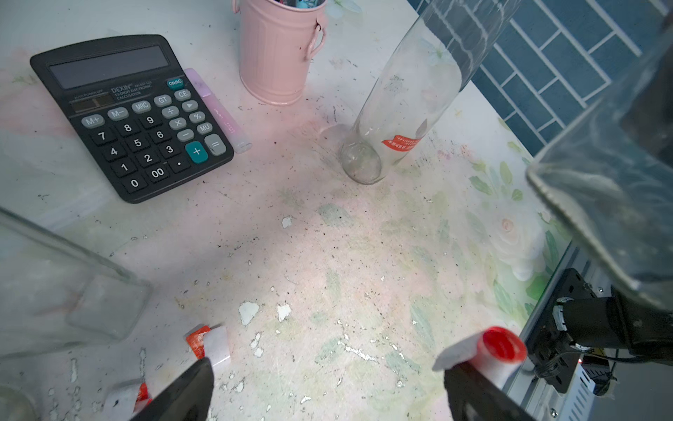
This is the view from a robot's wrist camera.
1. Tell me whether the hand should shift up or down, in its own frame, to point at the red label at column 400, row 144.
Shift up.
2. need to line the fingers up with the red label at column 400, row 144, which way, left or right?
Right, that's it.
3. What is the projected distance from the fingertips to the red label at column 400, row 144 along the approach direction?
Roughly 20.2 cm.
